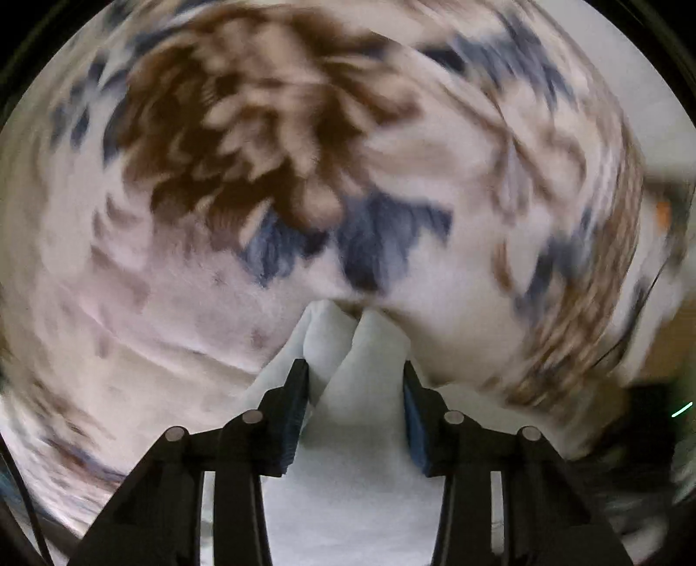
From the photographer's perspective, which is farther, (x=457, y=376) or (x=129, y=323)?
(x=457, y=376)

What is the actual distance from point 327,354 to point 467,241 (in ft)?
0.290

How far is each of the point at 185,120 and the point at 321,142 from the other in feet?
0.233

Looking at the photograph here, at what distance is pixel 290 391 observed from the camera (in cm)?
9.4

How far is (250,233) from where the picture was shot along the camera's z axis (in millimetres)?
110

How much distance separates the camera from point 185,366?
0.121m

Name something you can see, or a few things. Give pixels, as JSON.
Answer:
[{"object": "pale blue-grey pants", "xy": [356, 383]}]

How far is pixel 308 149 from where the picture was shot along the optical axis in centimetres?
10.5

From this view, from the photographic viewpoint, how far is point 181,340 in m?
0.116

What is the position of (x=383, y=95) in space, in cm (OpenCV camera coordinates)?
(1.7, -9.8, 10.2)

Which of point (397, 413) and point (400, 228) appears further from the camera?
point (400, 228)

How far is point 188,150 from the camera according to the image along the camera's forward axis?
9.5 centimetres

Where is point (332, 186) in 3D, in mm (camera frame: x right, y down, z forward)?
(-8, -49, 111)

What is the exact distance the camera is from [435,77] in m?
0.102

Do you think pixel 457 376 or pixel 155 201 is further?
pixel 457 376

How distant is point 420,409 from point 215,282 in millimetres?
102

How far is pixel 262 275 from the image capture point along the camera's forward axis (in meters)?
0.116

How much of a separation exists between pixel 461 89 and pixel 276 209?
0.122 m
